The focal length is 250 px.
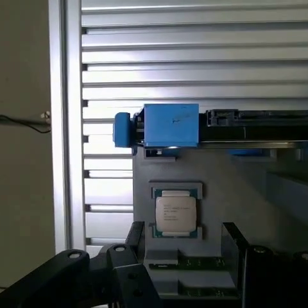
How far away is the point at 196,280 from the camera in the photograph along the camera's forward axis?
271 millimetres

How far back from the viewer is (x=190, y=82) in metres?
0.270

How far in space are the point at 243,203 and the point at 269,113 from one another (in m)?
0.166

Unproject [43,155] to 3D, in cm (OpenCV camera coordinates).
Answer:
(-48.5, 0.4, 112.9)

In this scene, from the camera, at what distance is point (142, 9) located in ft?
0.887

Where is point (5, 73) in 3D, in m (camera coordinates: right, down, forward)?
(-0.660, -0.358, 1.141)

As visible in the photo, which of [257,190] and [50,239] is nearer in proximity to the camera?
[257,190]

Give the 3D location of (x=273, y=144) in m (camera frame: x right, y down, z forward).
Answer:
(0.058, -0.005, 0.121)

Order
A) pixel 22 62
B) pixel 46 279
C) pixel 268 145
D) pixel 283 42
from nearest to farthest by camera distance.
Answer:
1. pixel 46 279
2. pixel 268 145
3. pixel 283 42
4. pixel 22 62

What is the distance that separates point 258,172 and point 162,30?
182mm

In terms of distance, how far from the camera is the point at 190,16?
0.871 ft

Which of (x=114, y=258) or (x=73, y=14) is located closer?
(x=114, y=258)

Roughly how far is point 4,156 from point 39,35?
556mm

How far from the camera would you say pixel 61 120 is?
280mm

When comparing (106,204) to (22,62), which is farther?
(22,62)

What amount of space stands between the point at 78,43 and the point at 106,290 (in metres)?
0.256

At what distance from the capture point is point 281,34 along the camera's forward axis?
25.8 centimetres

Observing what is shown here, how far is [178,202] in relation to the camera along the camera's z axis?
0.255m

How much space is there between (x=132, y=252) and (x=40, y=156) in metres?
1.141

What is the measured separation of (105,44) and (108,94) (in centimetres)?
5.4

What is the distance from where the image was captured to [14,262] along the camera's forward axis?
1172 mm

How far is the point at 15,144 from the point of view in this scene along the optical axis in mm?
1145

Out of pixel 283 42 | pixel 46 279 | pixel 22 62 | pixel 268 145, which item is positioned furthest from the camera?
pixel 22 62
